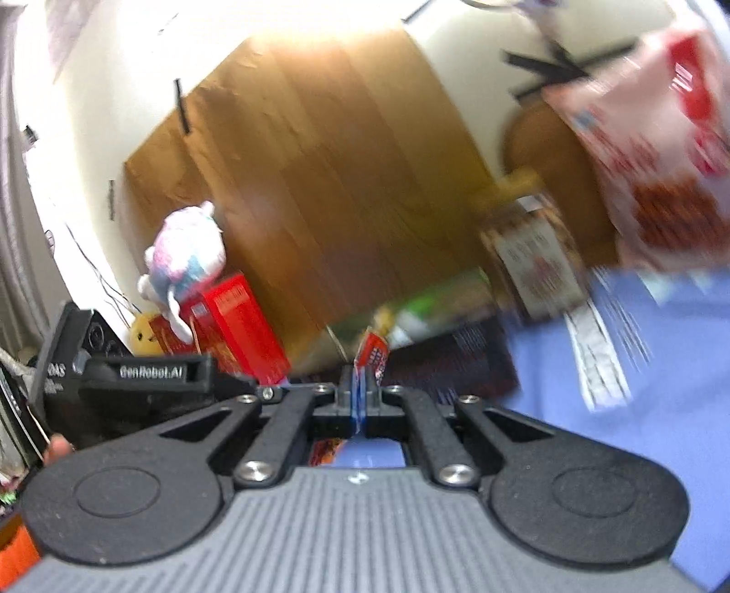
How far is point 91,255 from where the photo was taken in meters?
0.69

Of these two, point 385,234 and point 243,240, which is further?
point 243,240

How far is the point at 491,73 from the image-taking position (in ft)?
1.07

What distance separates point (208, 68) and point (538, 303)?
585 mm

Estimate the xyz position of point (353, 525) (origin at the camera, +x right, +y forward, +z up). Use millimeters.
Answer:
(0, 42, -35)

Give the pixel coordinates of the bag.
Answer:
(661, 151)

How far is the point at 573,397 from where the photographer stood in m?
0.20

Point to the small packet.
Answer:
(371, 357)

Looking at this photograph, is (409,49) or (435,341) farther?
(409,49)

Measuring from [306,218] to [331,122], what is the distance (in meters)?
0.14

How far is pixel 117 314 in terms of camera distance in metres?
0.72

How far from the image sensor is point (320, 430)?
8.7 cm

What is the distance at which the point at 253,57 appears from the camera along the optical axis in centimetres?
39.5

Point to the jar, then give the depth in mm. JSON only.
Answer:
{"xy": [534, 255], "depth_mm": 300}

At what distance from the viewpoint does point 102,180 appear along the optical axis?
2.050ft

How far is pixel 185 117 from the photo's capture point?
0.48 m

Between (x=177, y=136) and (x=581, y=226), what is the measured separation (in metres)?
0.65

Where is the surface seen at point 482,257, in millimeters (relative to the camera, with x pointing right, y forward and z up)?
(165, 416, 44)

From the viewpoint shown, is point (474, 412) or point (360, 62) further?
point (360, 62)

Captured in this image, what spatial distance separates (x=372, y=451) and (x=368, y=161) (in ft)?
1.09
